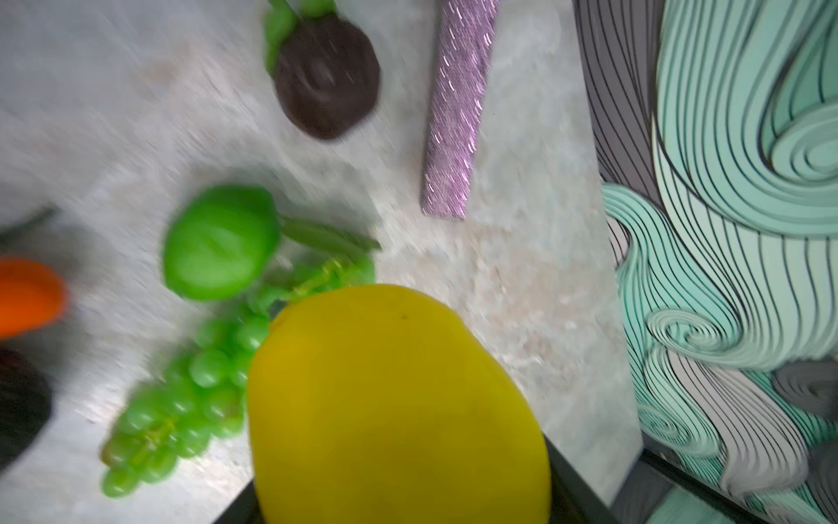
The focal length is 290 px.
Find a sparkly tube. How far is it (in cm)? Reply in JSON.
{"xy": [467, 28], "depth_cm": 20.4}
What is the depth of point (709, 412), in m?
0.56
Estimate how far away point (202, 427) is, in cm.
16.3
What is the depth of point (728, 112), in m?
0.30
